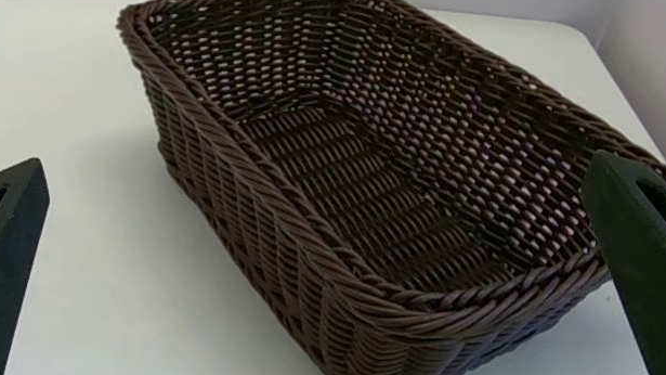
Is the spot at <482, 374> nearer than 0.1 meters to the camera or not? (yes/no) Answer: no
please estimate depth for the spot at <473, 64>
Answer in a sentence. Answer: The spot at <473, 64> sits 0.429 meters from the camera.
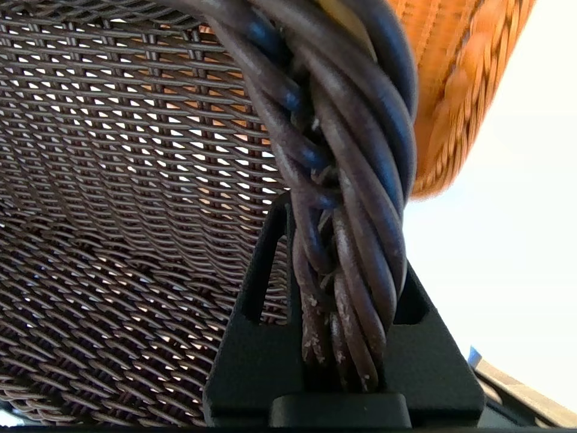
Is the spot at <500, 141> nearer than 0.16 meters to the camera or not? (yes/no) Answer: no
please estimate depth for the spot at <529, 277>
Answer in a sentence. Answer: The spot at <529, 277> sits 0.339 meters from the camera.
